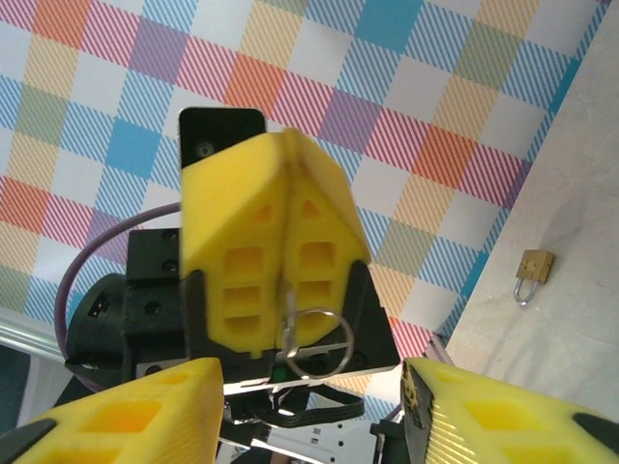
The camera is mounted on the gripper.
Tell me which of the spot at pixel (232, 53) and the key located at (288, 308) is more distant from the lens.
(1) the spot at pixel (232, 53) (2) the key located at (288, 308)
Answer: 1
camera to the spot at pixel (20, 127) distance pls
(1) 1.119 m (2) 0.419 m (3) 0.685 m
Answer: 3
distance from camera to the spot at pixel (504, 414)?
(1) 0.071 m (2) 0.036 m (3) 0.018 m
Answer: 1
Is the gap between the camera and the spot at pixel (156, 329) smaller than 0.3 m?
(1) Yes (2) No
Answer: 1
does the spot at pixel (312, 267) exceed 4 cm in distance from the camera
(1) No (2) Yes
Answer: 2
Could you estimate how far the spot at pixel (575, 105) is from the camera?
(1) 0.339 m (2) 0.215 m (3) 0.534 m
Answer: 3
